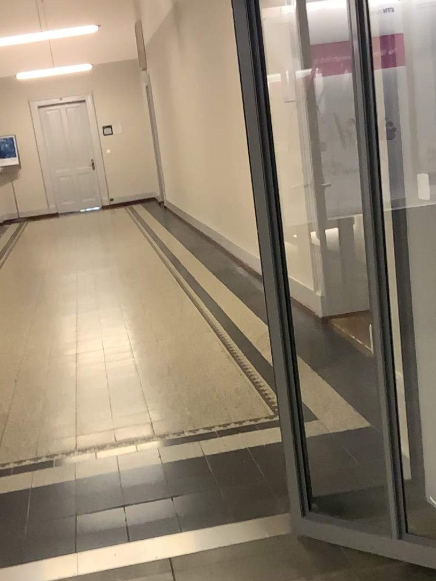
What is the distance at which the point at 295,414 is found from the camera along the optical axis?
314cm

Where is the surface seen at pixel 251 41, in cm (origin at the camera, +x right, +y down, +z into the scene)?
(10, -77, 273)

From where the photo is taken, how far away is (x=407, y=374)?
3.09m

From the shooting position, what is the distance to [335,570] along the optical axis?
2.77 m

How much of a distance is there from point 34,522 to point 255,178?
1655mm

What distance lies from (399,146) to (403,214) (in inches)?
8.4

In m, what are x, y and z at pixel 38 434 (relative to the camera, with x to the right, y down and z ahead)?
(-0.93, 0.75, 4.38)

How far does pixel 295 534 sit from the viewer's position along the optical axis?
2.99 meters

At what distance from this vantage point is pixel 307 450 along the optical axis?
3671mm

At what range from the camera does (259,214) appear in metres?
2.85

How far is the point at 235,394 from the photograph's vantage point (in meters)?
4.63

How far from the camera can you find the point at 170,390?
4773 mm

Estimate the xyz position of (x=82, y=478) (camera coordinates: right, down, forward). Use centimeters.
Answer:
(-61, 85, 377)

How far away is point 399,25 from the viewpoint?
9.31ft
